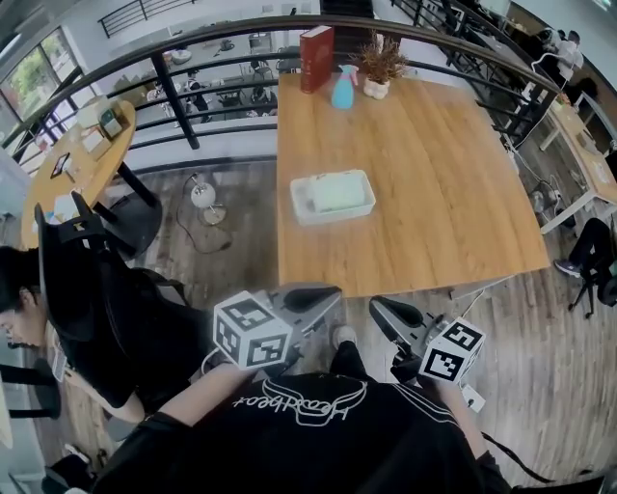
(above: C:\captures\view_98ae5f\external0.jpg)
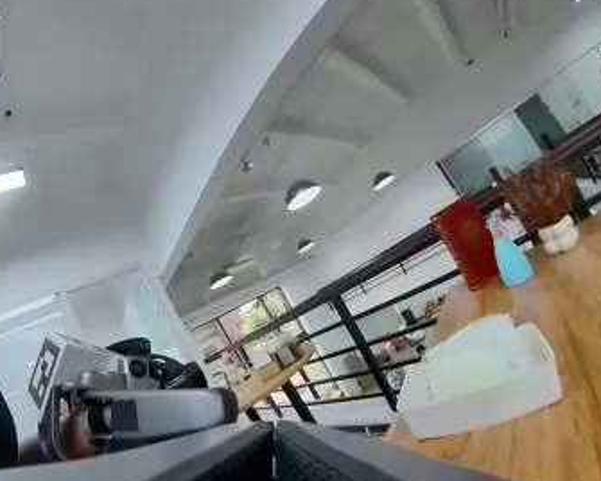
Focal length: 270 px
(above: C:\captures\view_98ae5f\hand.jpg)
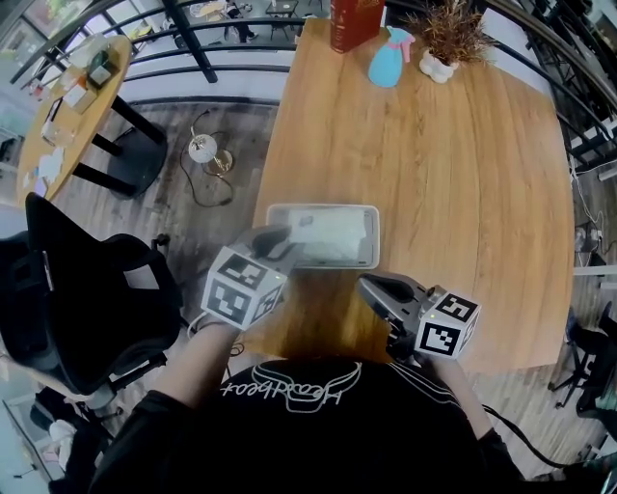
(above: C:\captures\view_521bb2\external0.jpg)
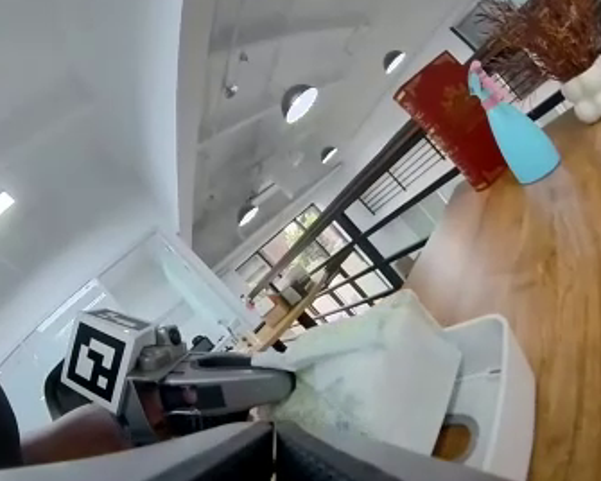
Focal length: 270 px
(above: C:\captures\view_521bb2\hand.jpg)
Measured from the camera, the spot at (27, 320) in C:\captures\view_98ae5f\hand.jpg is 6.2 ft away.
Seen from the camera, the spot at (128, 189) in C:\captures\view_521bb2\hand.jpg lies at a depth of 10.1 ft.
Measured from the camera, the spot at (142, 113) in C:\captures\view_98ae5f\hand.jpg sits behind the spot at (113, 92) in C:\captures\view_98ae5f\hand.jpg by 1.2 ft.
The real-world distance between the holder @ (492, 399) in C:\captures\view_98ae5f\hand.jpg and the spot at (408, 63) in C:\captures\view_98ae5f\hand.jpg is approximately 18.0 ft.
